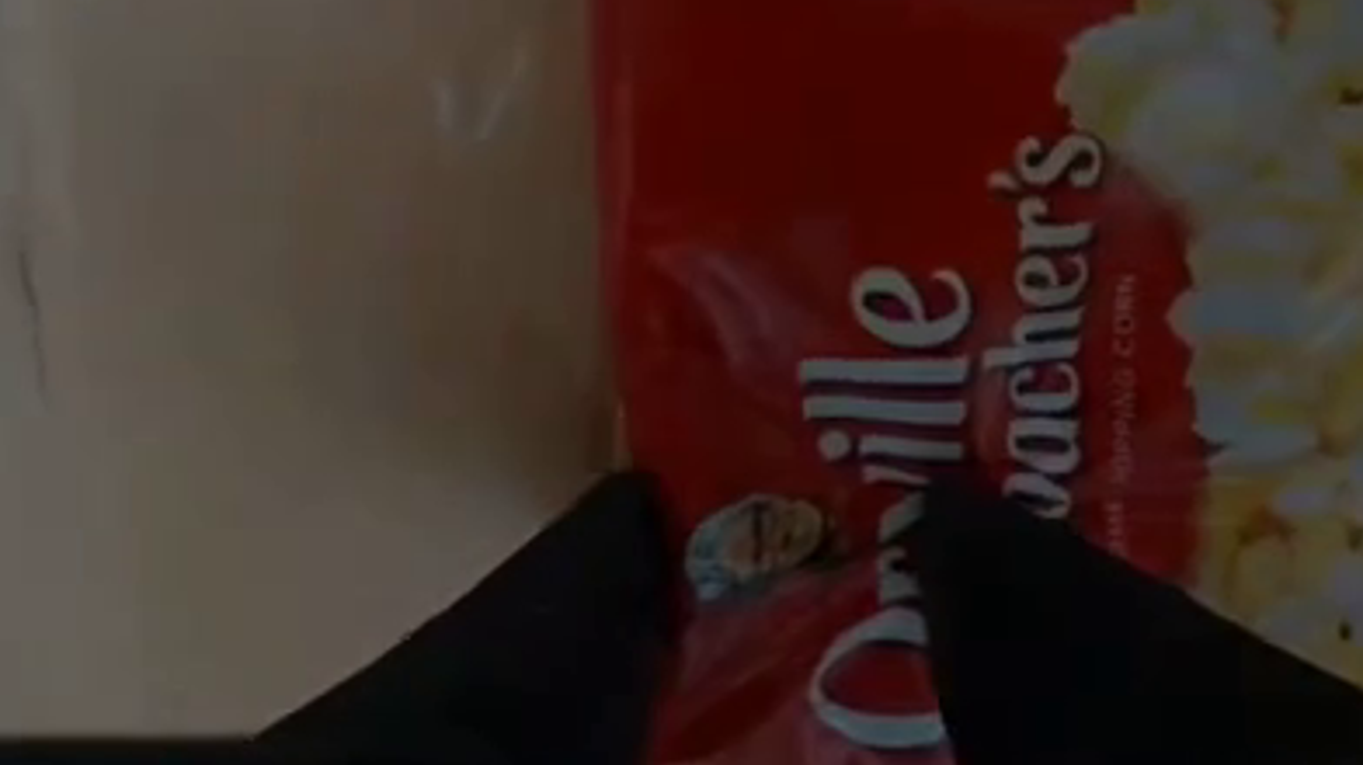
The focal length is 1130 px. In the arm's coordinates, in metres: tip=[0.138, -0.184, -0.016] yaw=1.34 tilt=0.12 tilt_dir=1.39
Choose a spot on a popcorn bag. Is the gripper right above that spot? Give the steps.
Popcorn bag: at (1142, 286)
Spot straight below the gripper: (801, 527)
Gap right in the image ≈ 0.027 m
Gap up in the image ≈ 0.026 m
Image right, in the arm's axes = (cos(yaw), sin(yaw)) = (cos(1.34), sin(1.34)) = (0.229, 0.973)
Image up, in the arm's axes = (-sin(yaw), cos(yaw)) = (-0.973, 0.229)
Move = gap right · image right + gap up · image up = 0.027 · (0.229, 0.973) + 0.026 · (-0.973, 0.229) = (-0.019, 0.032) m
Goal = tip + move = (0.138, -0.184) + (-0.019, 0.032) = (0.119, -0.152) m
Length of the move = √((-0.019)² + 0.032²) = 0.037 m
Lined up (within 0.02 m)? 0.037 ≥ 0.02, so no
